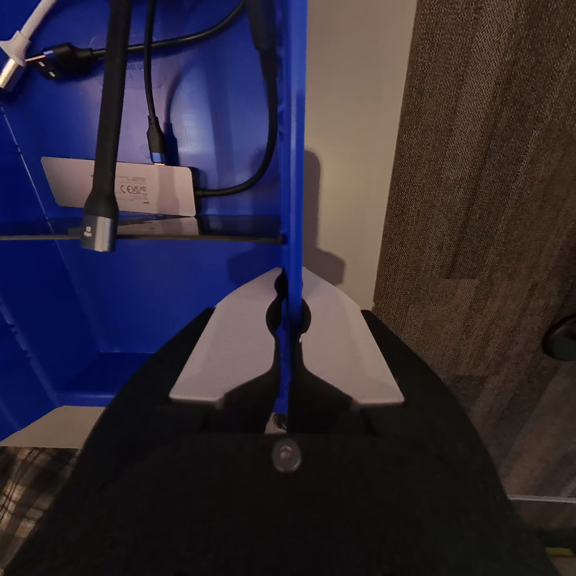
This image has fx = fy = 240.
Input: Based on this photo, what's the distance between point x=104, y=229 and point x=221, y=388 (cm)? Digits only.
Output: 8.9
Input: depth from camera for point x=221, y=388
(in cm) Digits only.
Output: 6.5
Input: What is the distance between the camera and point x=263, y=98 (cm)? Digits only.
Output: 15.0
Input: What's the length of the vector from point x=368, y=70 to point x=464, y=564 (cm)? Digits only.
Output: 20.5
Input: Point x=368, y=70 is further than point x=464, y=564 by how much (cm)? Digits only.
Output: 10.8
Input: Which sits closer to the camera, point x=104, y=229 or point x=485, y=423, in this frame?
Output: point x=104, y=229
